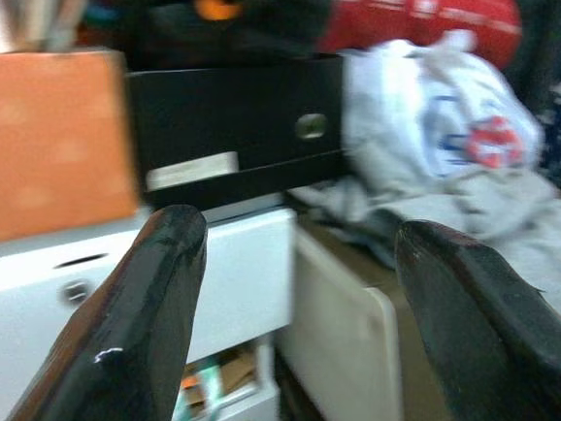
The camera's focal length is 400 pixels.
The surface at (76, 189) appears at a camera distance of 30 centimeters.
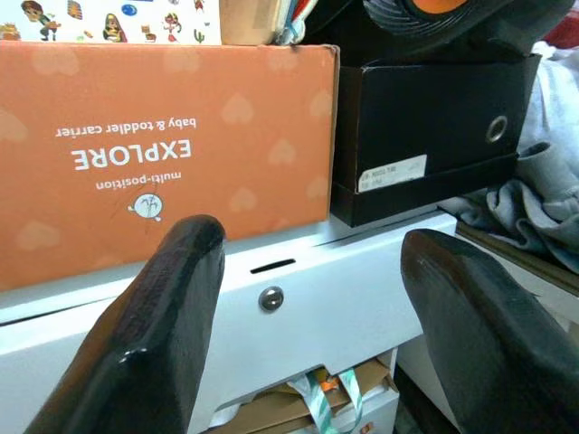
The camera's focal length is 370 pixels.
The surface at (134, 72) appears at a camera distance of 22 centimeters.
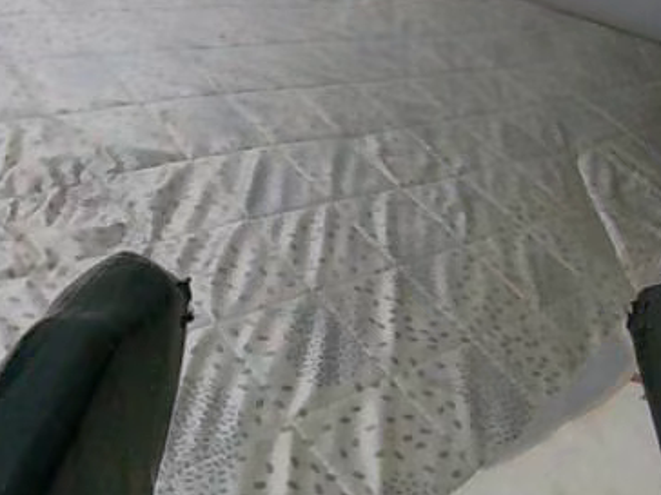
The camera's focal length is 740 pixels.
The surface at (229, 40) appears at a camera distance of 90 centimeters.
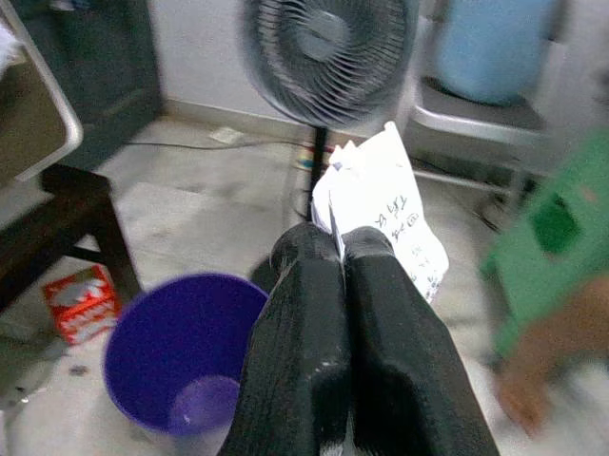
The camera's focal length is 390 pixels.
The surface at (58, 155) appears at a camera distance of 53 centimeters.
